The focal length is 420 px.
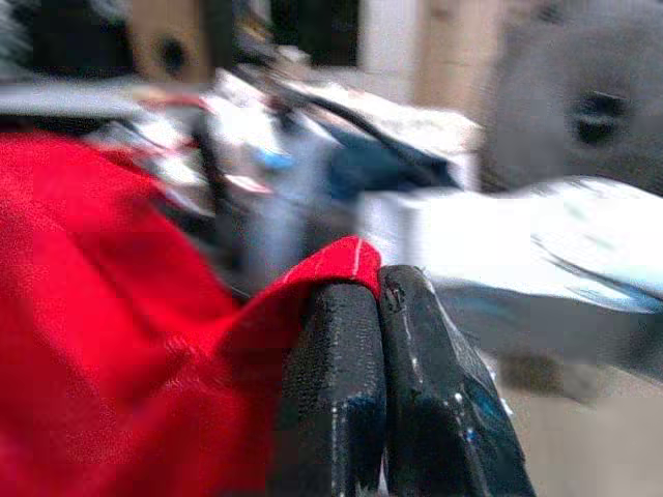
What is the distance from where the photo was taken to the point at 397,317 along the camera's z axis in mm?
71

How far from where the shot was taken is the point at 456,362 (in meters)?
0.063

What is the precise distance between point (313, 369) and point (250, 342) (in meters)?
0.030

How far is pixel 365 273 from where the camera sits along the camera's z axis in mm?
81

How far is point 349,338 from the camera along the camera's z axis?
0.065 metres

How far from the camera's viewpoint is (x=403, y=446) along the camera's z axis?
60 millimetres

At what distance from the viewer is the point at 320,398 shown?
0.058 metres

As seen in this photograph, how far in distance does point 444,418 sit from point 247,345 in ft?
0.155

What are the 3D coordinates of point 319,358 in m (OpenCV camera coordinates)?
(-0.002, 0.016, 0.063)

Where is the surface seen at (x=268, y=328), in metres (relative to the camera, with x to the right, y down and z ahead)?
(-0.013, 0.016, 0.086)

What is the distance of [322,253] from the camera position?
0.088 meters

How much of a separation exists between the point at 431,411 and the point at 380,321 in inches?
0.76

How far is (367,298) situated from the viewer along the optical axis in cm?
7.5

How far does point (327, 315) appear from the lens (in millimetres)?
70

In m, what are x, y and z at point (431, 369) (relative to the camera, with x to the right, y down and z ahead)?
(0.014, 0.017, 0.061)
